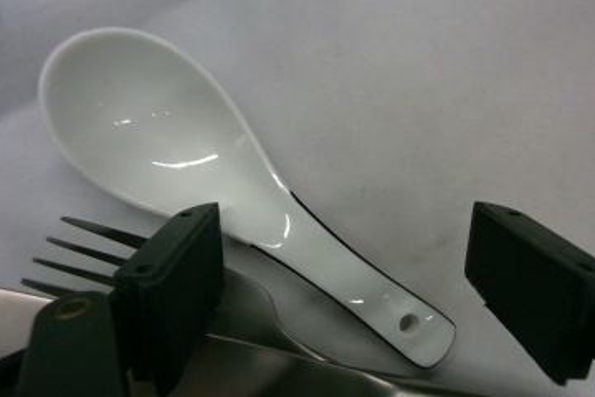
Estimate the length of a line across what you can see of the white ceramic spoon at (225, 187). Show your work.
Physical size ≈ 13.4 cm
Edges: (55, 51), (440, 359)
Apparent size = √((440 − 55)² + (359 − 51)²) = 493 px
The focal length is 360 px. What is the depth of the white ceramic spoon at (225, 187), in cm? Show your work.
Depth = focal length × physical size / apparent size = 360 × 13.4 / 493 = 9.8 cm
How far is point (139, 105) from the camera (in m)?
0.098
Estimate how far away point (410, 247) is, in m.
0.117
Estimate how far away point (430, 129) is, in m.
0.122
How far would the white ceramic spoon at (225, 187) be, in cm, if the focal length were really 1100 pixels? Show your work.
Depth = focal length × physical size / apparent size = 1100 × 13.4 / 493 = 29.9 cm
